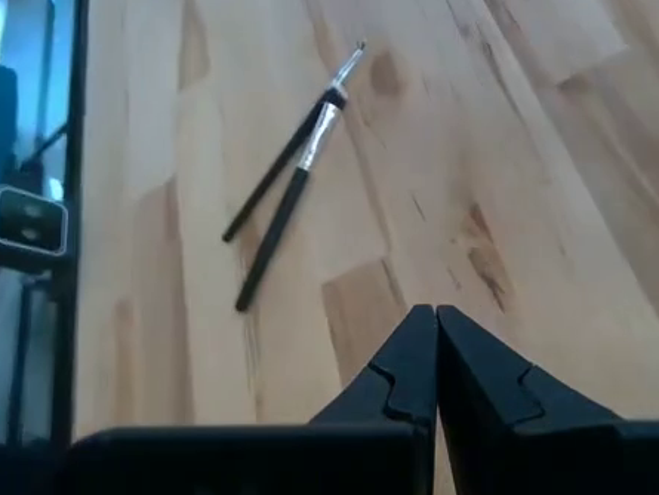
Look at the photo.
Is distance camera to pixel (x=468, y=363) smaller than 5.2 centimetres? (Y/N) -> N
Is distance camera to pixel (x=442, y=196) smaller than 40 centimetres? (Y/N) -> Y
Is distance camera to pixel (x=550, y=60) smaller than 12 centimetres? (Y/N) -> N
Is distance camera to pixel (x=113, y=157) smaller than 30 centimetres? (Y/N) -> N
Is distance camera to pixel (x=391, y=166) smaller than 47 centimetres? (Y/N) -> Y
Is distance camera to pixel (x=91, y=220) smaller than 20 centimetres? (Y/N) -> N
